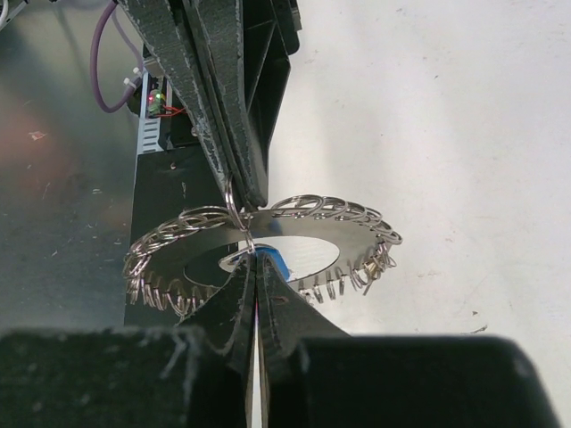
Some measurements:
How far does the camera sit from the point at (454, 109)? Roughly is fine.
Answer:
Approx. 49 centimetres.
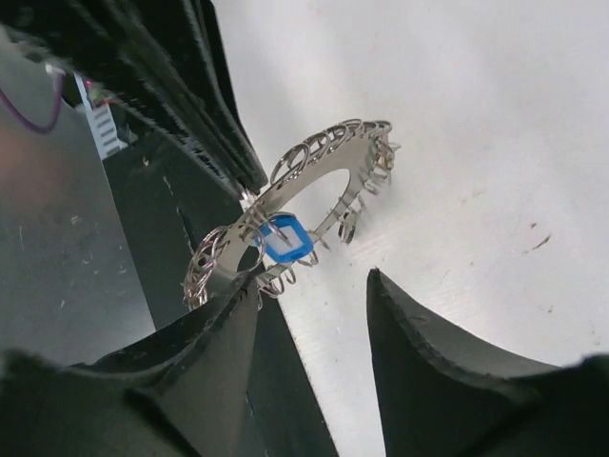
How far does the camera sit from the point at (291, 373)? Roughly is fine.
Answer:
Approx. 37 centimetres.
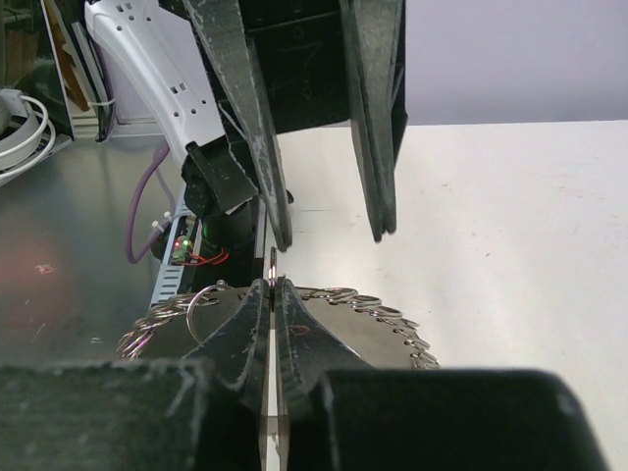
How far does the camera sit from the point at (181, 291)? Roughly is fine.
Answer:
Approx. 48 centimetres.
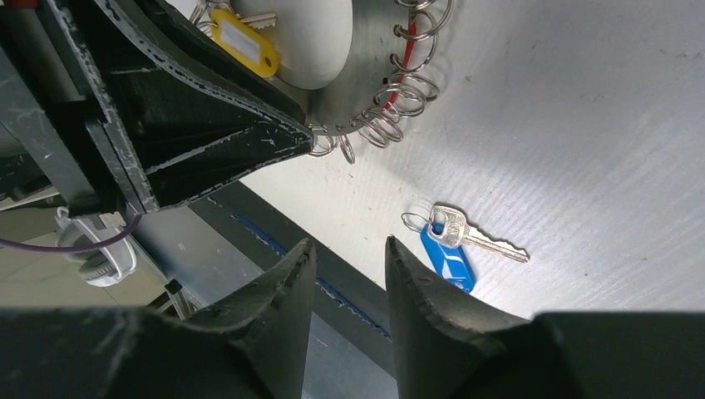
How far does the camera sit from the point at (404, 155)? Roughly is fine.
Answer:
Approx. 19 centimetres.
